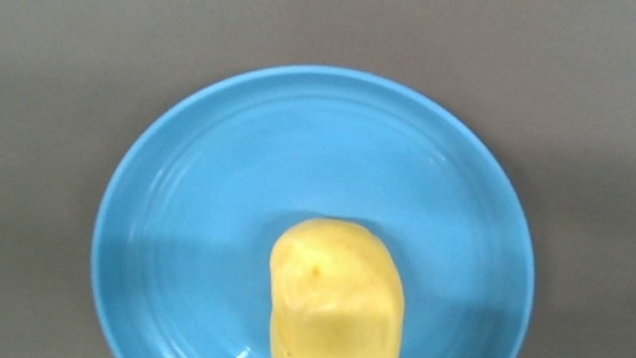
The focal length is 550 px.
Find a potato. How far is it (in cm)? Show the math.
Pixel: (335, 280)
Edges: (271, 321), (402, 318)
Size in the image = √((402 − 271)² + (321 − 318)²) = 131 px
Real size ≈ 5.6 cm
Depth = focal length × real size ÷ size in the image = 550 × 5.6 ÷ 131 = 23.5 cm
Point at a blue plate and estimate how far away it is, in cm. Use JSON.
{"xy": [271, 149], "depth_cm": 25.1}
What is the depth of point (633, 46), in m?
0.245
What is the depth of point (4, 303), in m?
0.281
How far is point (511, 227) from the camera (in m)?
0.248
